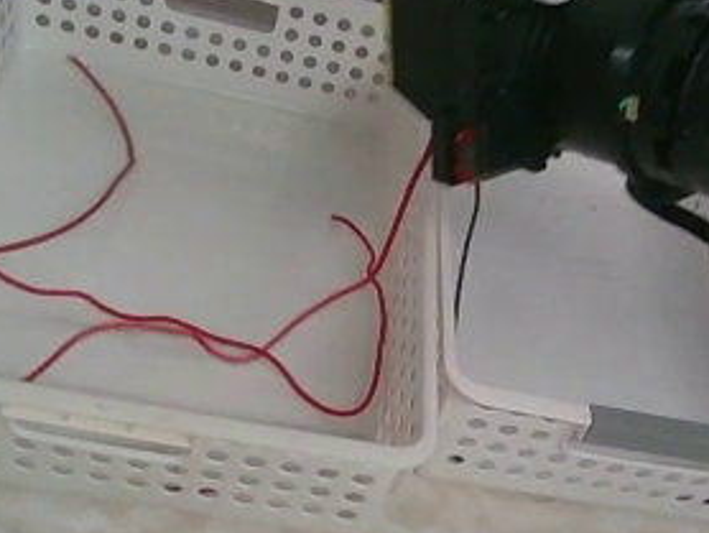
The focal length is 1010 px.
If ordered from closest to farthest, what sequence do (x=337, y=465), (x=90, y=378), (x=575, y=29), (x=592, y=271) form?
(x=575, y=29), (x=337, y=465), (x=90, y=378), (x=592, y=271)

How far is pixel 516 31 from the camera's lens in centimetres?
30.6

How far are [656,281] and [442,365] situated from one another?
0.819ft

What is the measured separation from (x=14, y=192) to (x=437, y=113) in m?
0.306

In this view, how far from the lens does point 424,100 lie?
347 millimetres

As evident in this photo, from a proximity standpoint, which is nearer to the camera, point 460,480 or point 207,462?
point 207,462

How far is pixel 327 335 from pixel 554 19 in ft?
0.840

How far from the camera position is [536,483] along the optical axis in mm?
474

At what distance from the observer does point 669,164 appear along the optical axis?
27.7 cm

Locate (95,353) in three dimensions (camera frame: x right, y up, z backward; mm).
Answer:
(-122, -41, -484)

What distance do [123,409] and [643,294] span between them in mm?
357

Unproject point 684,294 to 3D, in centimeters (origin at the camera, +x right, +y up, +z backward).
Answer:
(20.8, -1.8, -62.0)

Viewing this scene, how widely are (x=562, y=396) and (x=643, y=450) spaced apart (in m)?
0.108

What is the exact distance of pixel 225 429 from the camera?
37.6 cm

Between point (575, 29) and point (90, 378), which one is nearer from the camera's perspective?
point (575, 29)

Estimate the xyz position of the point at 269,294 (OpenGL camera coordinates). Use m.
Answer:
(-0.044, -0.015, -0.537)

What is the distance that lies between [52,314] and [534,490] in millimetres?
248

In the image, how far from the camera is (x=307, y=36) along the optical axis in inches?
24.68

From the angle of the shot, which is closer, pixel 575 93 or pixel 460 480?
pixel 575 93

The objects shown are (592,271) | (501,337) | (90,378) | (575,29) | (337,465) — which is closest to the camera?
(575,29)

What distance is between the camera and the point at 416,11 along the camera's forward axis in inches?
13.28

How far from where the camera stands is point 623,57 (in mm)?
281

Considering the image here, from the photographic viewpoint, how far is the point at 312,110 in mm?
655
